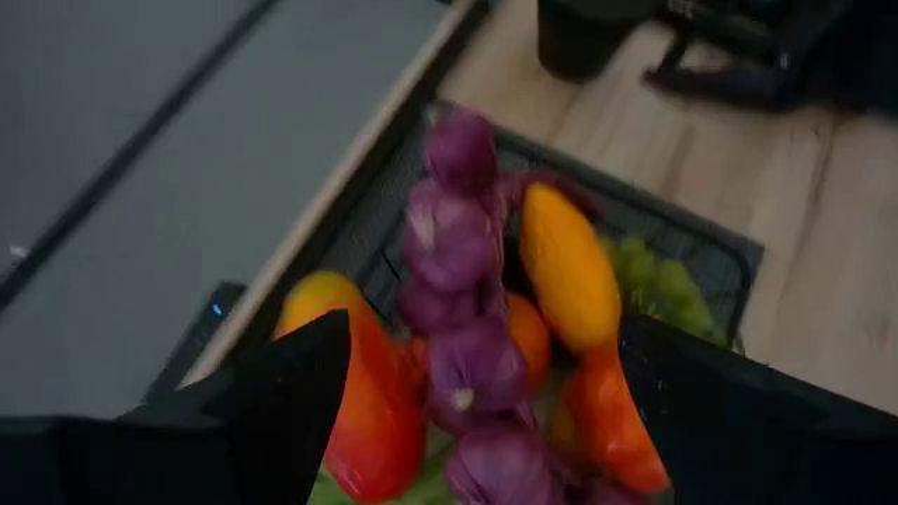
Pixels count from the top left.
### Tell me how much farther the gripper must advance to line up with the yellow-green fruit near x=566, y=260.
0.155 m

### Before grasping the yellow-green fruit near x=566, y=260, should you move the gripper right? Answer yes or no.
Yes

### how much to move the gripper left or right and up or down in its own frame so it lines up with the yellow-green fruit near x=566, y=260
0.056 m right, 0.038 m down

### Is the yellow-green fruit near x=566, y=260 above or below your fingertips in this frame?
Above

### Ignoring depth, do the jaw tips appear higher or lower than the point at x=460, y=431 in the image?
Higher

